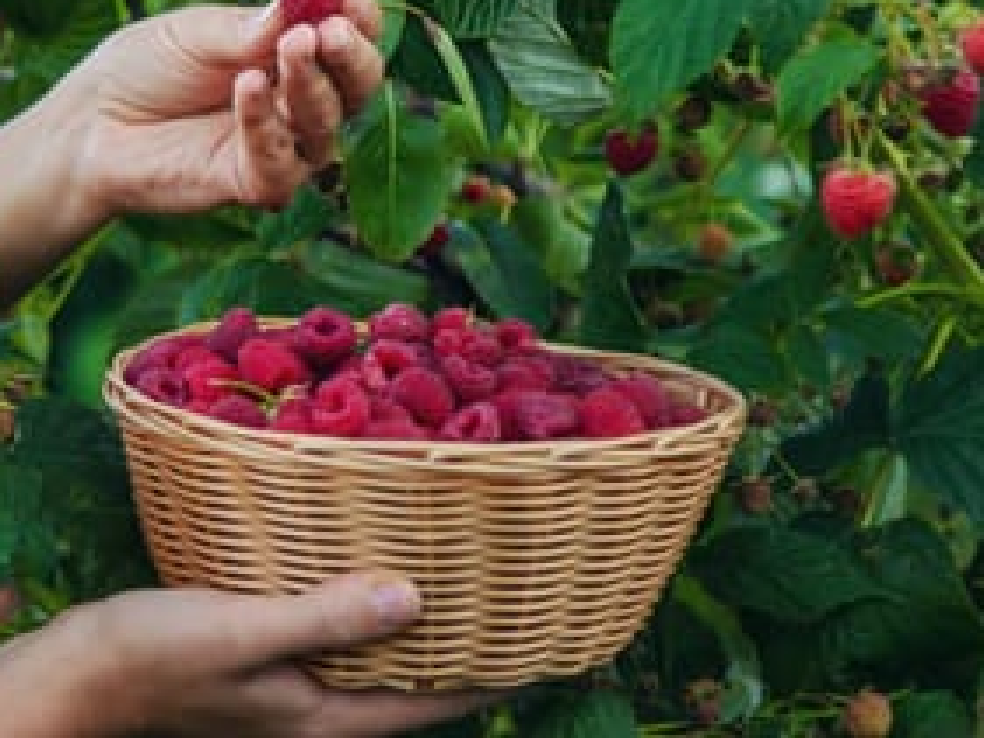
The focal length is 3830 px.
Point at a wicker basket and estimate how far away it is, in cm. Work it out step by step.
Location: (439, 529)
Endpoints: (138, 508), (691, 536)
Span in pixels = √((691 − 138)² + (536 − 508)²) = 554 px
Real span ≈ 19.2 cm
Distance from the camera = focal length × real span / span in pixels = 3830 × 19.2 / 554 = 132.7 cm
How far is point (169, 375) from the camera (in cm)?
139.1
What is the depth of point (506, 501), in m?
1.307
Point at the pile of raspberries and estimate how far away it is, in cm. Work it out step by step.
Location: (397, 375)
Endpoints: (131, 362), (698, 410)
Span in pixels = √((698 − 131)² + (410 − 362)²) = 569 px
Real span ≈ 20.2 cm
Distance from the camera = focal length × real span / span in pixels = 3830 × 20.2 / 569 = 136.0 cm
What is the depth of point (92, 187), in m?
1.572
